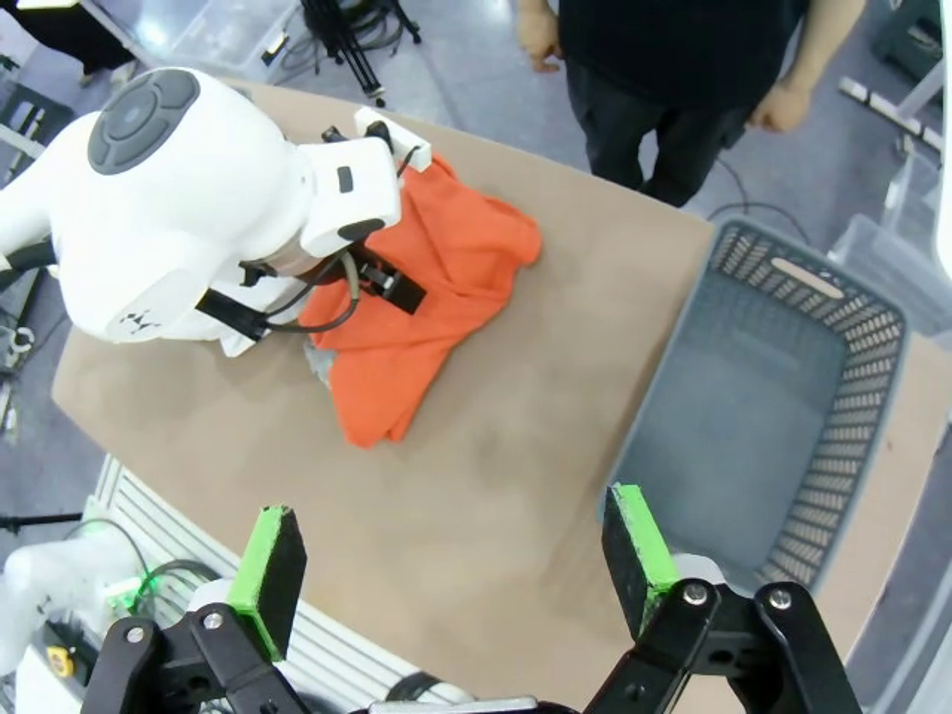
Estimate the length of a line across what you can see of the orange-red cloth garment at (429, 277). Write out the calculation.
Physical size ≈ 27.2 cm
Endpoints: (338, 415), (484, 196)
Size in the image = √((484 - 338)² + (415 - 196)²) = 263 px
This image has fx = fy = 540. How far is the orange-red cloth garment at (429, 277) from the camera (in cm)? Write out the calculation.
Depth = focal length × physical size / size in the image = 540 × 27.2 / 263 = 55.8 cm
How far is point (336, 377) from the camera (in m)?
0.55
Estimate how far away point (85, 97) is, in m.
2.00
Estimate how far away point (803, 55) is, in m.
0.56
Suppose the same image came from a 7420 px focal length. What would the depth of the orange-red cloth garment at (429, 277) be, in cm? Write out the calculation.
Depth = focal length × physical size / size in the image = 7420 × 27.2 / 263 = 767.4 cm
